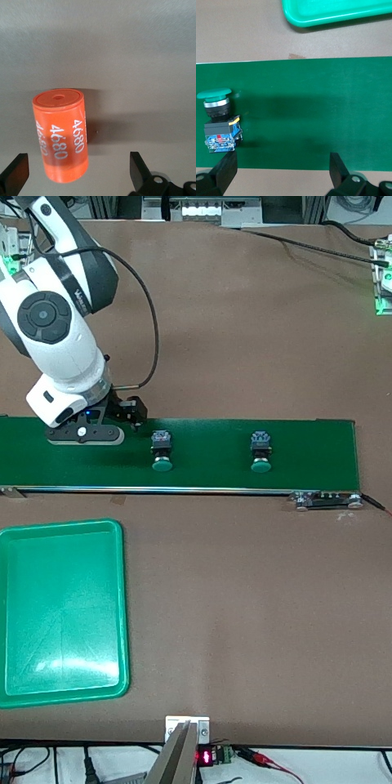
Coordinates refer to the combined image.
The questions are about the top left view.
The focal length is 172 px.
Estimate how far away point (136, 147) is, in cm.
19.3
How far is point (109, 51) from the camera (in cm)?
15.8
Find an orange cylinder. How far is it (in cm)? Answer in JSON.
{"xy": [60, 136], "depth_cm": 14.6}
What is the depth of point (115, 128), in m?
0.187
